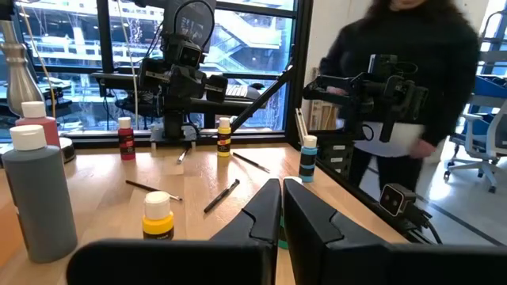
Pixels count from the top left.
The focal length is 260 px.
Prompt: how far left-right is the white cap at (27, 134) relative to the hand
In m, please.
Response: 0.25 m left.

Prompt: How much more must the gripper move forward for its fingers to be level with the white cap at (27, 134) (m)?
Response: 0.16 m.

